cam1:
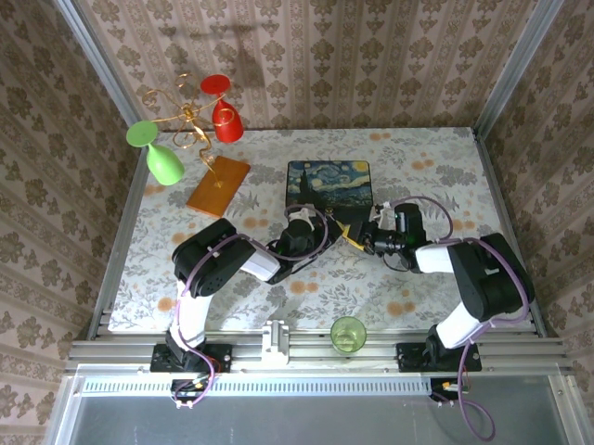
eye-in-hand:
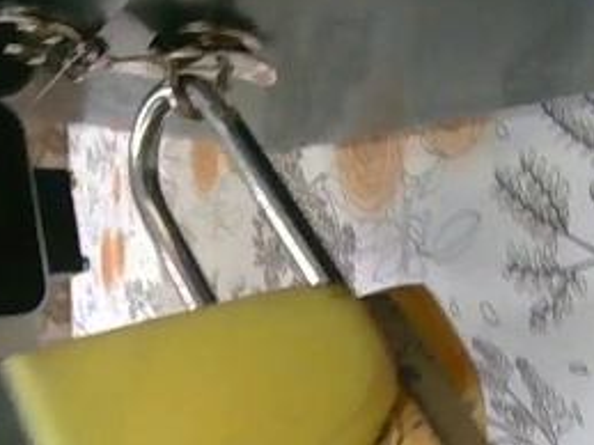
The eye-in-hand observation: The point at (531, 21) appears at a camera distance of 110 mm.
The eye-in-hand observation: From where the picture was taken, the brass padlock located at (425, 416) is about 92 mm away.
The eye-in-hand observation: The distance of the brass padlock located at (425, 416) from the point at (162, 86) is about 59 mm.
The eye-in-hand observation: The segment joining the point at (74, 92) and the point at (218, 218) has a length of 203 mm.
